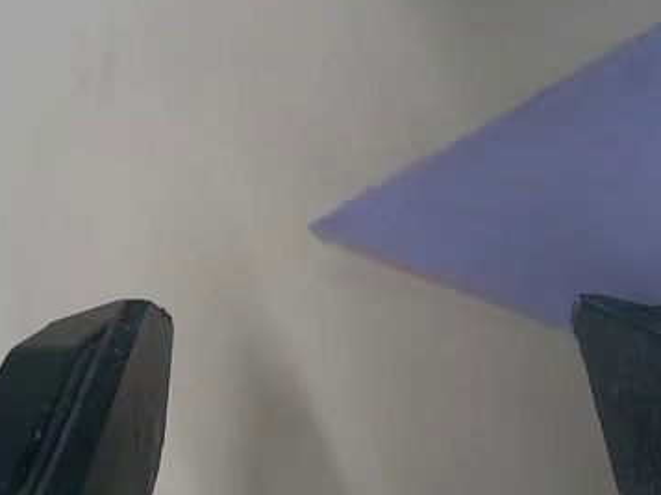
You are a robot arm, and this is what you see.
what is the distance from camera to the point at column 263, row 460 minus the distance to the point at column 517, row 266 approx. 2.3 cm
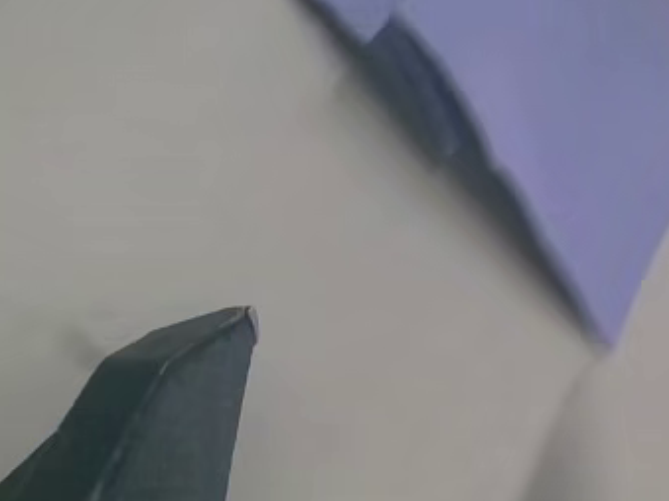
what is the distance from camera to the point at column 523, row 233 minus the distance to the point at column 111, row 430 approx. 7.0 cm
